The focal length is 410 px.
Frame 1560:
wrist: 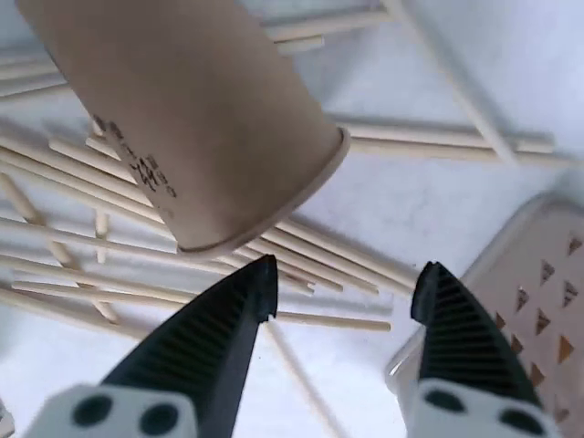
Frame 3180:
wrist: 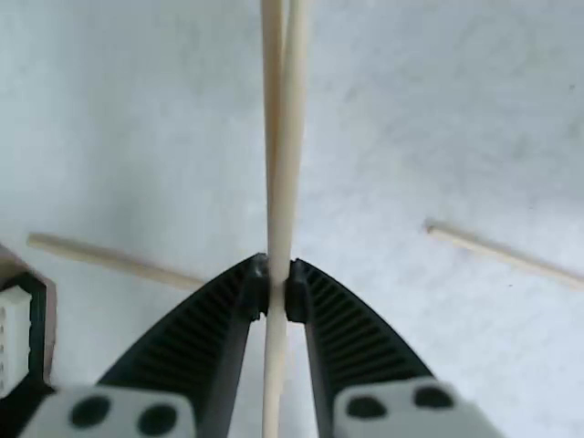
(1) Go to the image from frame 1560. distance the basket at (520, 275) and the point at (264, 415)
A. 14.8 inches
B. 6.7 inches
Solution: B. 6.7 inches
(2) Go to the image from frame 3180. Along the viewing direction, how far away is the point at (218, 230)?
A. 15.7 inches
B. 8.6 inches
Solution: B. 8.6 inches
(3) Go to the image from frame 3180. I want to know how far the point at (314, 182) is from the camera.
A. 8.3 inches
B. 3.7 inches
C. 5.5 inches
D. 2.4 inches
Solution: A. 8.3 inches
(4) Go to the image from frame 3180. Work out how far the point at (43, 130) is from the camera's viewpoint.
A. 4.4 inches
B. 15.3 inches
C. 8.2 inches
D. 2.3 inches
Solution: C. 8.2 inches
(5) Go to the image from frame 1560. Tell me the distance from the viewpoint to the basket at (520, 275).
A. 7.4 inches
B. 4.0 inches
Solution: A. 7.4 inches
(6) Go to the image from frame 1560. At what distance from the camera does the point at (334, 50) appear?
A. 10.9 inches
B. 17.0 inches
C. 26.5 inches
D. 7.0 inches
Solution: D. 7.0 inches
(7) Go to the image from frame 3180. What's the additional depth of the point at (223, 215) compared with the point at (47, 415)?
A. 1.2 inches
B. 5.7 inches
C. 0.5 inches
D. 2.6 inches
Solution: B. 5.7 inches
